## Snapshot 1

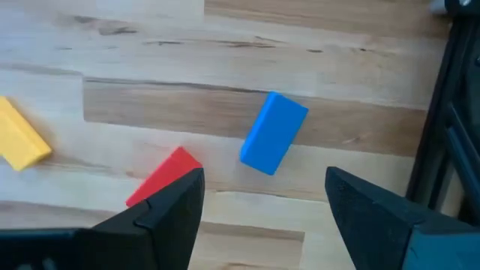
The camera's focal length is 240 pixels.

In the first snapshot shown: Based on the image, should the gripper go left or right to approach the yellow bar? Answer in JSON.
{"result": "left"}

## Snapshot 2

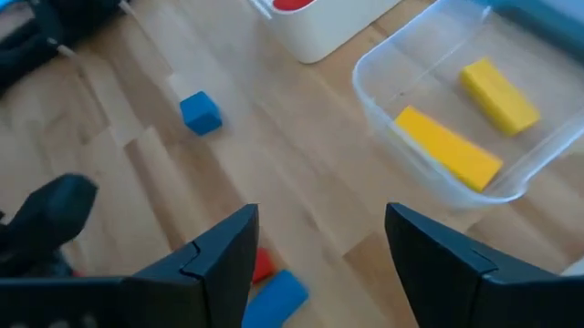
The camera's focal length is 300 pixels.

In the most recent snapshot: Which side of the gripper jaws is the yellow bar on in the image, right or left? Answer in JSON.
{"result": "right"}

